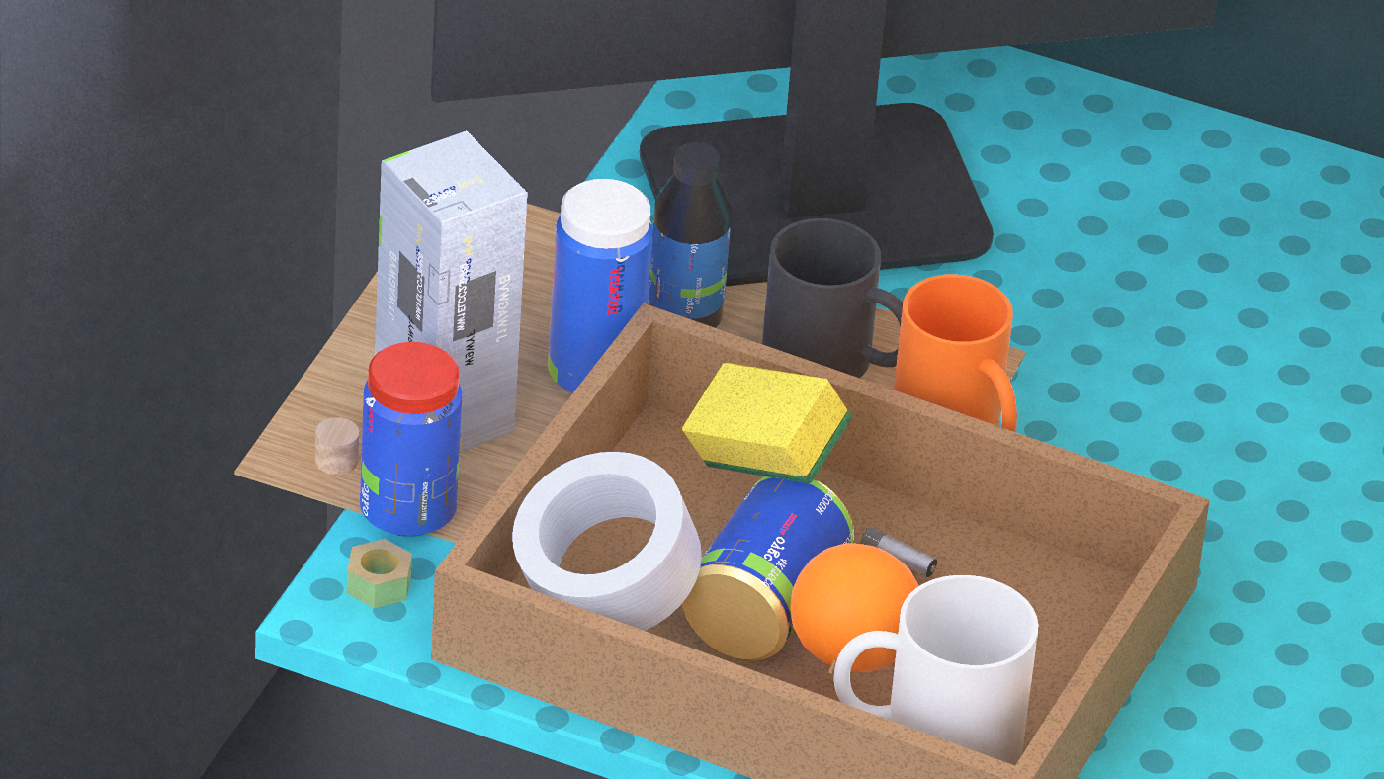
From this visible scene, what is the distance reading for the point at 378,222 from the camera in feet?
17.907

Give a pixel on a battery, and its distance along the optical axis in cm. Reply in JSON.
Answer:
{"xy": [902, 552], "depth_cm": 396.9}

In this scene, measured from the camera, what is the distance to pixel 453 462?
3950mm

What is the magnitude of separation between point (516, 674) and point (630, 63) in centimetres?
49.3

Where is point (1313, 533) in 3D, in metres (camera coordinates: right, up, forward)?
(0.405, -0.094, 4.036)

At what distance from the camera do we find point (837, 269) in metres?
4.134

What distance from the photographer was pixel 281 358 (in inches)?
188.57

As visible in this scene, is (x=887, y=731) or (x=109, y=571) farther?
(x=109, y=571)

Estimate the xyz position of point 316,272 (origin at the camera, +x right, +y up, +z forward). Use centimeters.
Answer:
(-29.1, 9.1, 480.7)

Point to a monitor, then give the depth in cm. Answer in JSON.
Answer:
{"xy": [828, 103], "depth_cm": 417.7}

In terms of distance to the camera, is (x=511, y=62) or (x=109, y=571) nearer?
(x=511, y=62)

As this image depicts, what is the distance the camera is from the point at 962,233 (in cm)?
423.3

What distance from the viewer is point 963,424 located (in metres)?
3.978

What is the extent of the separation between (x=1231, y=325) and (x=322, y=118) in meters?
0.845

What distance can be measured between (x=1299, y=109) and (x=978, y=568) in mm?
542

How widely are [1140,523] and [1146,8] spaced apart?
1.439 ft

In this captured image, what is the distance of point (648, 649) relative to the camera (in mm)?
3798

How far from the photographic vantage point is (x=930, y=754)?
3744 mm

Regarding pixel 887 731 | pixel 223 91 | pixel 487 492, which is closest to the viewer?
pixel 887 731
